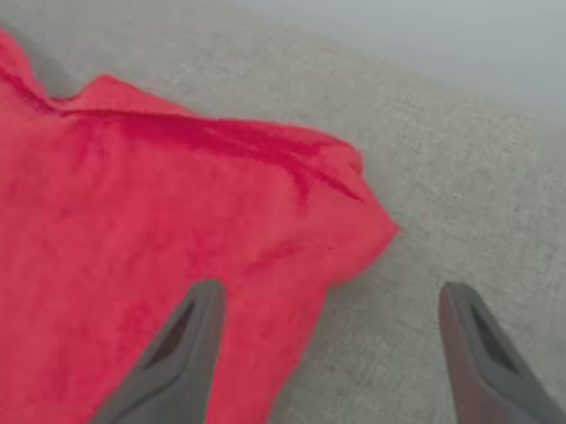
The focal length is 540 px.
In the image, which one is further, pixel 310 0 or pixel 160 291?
pixel 310 0

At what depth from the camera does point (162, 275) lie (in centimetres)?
19.4

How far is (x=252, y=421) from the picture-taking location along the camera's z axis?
168 millimetres

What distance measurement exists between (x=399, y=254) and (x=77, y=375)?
11.5cm

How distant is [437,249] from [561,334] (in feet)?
0.166

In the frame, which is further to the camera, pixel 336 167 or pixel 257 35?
pixel 257 35

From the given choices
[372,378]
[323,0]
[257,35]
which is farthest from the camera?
[323,0]

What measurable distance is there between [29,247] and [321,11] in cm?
27.5

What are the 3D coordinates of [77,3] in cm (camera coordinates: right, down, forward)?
(-9.8, -9.9, 26.4)

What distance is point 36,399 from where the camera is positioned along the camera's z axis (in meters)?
0.175

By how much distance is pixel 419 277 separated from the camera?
19.0 cm

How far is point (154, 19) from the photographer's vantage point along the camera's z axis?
25.8 centimetres

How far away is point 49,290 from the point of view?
19.3 cm

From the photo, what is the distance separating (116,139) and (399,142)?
0.375 feet

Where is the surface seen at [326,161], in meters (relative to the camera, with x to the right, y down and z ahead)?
(0.017, -0.019, 0.206)

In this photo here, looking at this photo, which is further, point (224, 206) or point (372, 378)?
point (224, 206)

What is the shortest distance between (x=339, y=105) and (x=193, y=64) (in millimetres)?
68

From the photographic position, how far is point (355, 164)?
208 mm

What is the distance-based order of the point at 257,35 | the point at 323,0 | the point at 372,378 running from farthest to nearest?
the point at 323,0 > the point at 257,35 > the point at 372,378

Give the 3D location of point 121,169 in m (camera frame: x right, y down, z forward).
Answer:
(-0.062, -0.017, 0.216)

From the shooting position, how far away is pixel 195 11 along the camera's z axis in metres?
0.261

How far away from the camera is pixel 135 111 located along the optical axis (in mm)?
223

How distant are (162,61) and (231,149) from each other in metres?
0.059
